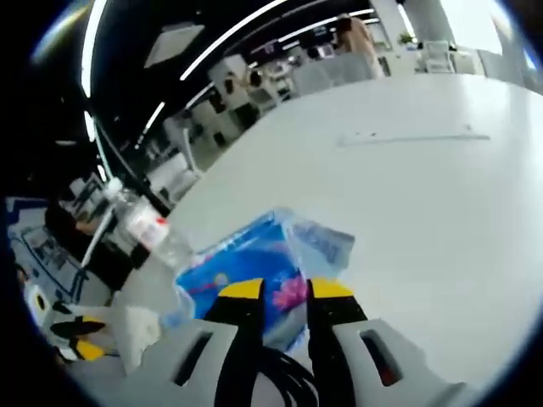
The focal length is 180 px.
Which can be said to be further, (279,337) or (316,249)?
(316,249)

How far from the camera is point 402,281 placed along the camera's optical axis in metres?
0.11

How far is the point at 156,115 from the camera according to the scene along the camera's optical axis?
3.04m

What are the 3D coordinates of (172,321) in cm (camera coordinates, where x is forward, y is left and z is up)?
(14.6, 12.4, -14.3)

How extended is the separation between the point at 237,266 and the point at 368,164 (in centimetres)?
20.6

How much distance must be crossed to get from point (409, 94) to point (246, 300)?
22.20 inches

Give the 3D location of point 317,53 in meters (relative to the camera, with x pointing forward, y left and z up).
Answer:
(2.257, -0.656, 2.462)

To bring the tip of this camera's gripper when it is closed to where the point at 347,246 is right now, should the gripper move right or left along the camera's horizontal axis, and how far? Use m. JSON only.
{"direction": "right", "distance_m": 0.045}

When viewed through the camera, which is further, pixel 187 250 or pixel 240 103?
pixel 240 103

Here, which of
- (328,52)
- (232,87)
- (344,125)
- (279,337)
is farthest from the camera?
(232,87)

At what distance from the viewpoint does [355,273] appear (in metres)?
0.13

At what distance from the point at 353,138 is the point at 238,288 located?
301 mm

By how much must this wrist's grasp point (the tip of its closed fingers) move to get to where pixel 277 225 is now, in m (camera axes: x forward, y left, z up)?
(0.023, 0.013, 0.033)

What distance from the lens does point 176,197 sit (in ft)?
4.35

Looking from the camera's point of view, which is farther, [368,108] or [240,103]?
[240,103]

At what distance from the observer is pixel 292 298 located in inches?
5.05

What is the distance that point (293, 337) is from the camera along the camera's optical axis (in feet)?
0.35

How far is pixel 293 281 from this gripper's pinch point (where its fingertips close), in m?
0.01

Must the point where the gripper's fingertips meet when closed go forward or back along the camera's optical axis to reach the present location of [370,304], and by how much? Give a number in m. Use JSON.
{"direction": "back", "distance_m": 0.020}

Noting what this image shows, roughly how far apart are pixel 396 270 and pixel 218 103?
4006 mm

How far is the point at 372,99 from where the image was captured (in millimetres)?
399

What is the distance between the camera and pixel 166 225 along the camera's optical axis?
8.97 inches

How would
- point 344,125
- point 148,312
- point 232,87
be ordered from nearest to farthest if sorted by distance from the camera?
point 148,312, point 344,125, point 232,87

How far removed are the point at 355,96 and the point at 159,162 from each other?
13.617 feet

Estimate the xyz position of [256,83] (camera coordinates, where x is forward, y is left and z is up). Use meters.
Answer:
(2.657, 0.387, 2.019)

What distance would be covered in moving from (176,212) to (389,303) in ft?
1.64

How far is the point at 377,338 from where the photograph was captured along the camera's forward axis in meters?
0.04
